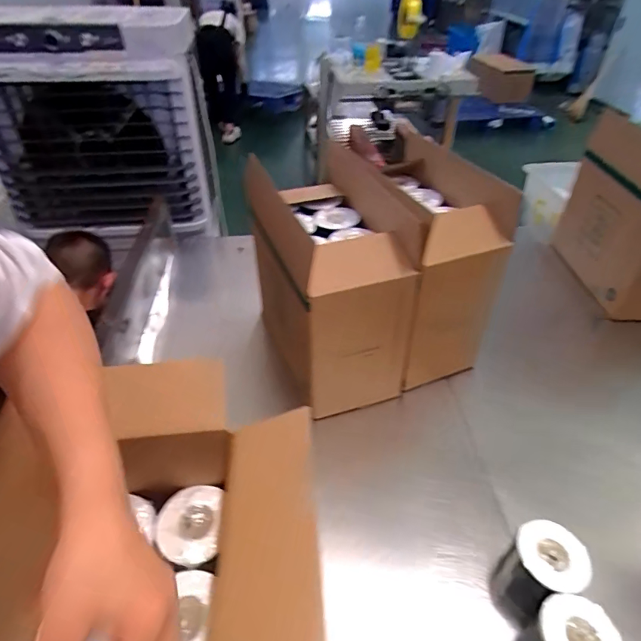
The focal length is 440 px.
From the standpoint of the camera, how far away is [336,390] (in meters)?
0.882

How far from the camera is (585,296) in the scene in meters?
1.228

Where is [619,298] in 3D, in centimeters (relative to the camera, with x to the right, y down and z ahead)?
(76.9, -5.7, 113.8)

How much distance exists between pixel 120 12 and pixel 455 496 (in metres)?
1.337

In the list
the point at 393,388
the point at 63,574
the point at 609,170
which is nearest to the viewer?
the point at 63,574

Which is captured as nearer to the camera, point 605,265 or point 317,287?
point 317,287

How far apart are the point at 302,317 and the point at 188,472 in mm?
330

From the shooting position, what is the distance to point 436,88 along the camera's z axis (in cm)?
204.0

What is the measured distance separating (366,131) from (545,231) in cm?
137.7

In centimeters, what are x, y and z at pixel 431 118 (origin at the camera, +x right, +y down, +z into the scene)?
(55.8, -101.8, 223.1)

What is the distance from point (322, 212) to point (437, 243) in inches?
9.70

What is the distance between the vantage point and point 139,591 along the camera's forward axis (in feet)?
0.902

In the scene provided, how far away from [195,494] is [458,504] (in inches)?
18.52

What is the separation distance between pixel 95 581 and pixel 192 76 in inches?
54.83

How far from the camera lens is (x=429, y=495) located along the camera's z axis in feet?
2.672

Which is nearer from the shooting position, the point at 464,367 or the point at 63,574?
the point at 63,574

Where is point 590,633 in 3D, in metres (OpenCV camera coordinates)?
(0.332, 0.385, 0.544)

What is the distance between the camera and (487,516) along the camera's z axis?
744mm

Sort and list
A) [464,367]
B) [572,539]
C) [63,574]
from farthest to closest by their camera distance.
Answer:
[464,367]
[572,539]
[63,574]

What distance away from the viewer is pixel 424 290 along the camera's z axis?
0.810 m

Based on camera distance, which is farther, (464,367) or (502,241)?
(464,367)

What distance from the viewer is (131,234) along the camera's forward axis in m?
1.520

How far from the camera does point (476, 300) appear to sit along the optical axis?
2.992 feet
